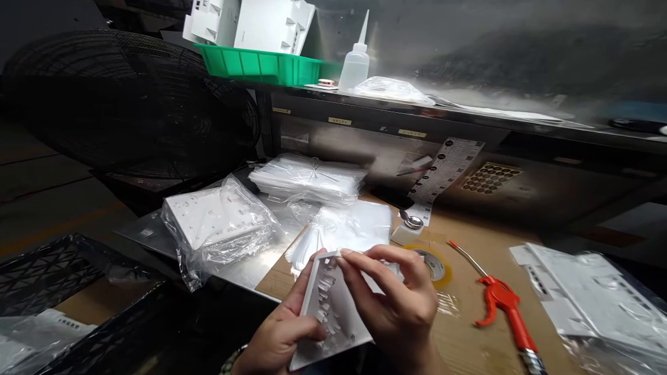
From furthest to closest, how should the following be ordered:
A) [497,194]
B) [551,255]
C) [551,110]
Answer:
[497,194] → [551,255] → [551,110]

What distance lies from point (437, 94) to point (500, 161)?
0.34m

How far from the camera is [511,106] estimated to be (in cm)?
40.7

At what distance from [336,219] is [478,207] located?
474 millimetres

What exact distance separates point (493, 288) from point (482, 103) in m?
0.55

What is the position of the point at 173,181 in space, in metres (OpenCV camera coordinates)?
(-0.871, -0.044, 1.023)

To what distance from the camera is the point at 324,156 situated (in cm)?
69.8

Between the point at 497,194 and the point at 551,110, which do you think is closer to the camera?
the point at 551,110

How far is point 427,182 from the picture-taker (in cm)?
61.2

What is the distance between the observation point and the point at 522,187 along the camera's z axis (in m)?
0.55

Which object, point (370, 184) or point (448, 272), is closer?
point (448, 272)

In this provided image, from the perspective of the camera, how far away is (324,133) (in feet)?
2.92

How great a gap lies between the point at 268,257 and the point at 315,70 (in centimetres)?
61.4

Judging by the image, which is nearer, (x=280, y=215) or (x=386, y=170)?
(x=280, y=215)

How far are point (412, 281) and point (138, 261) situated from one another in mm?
693

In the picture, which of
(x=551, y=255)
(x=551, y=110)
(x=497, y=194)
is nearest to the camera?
(x=551, y=110)

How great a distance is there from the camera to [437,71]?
1.341ft

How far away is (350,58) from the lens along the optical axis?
40.7cm

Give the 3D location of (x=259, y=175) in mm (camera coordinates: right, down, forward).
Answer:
(-227, -50, 568)

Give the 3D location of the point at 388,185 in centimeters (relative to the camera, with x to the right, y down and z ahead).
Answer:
(19.7, -1.0, 66.1)

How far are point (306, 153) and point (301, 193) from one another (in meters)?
0.23

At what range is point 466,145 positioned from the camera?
0.49m

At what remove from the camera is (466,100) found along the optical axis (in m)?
0.43
